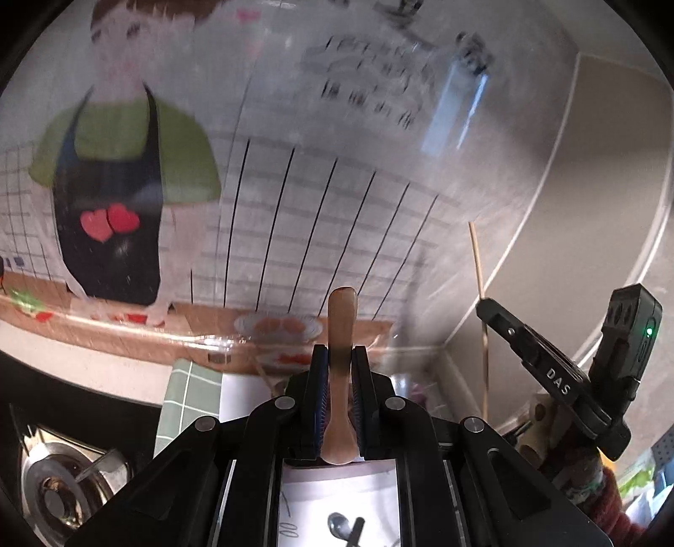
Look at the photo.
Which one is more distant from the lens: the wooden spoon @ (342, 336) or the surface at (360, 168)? the surface at (360, 168)
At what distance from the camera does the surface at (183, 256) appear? approx. 23.9 cm
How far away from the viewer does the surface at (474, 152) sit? approx. 24.0 cm
